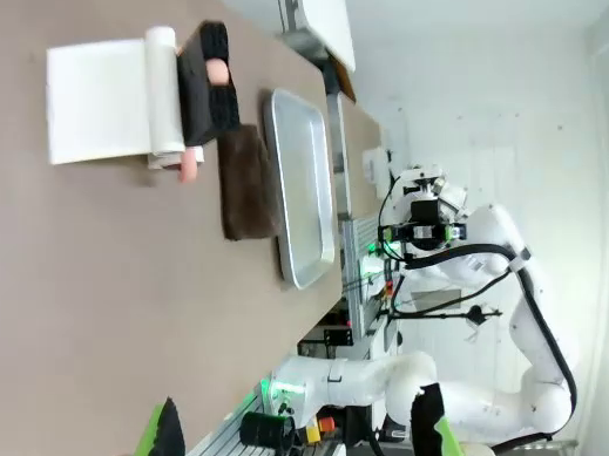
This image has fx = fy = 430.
Input: Is the cloth nearer to the camera than the table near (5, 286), or the other way round?
Output: The table sits closer.
Input: how long is the cloth
Answer in centimeters.
Output: I'd say 16.4 centimetres.
